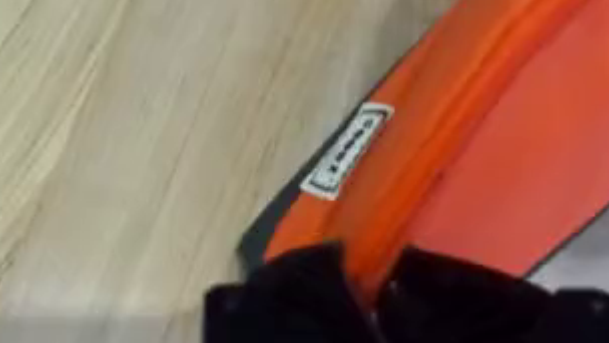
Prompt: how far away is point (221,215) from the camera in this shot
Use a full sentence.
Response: Relative to the camera, point (221,215) sits at a depth of 11.1 in.

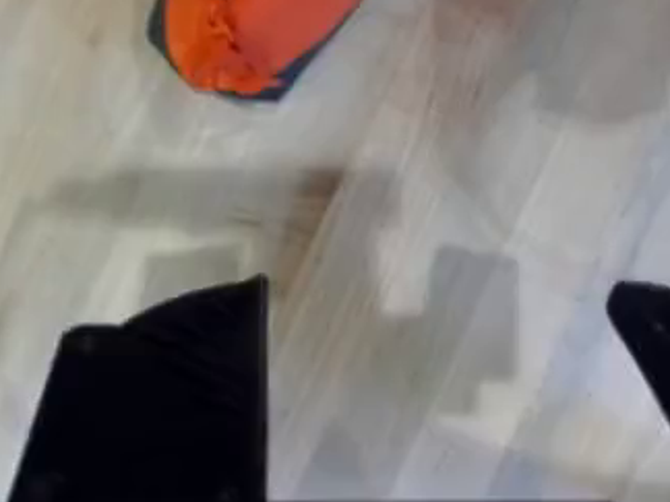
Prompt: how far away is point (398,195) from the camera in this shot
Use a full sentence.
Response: Relative to the camera, point (398,195) sits at a depth of 15.5 in.

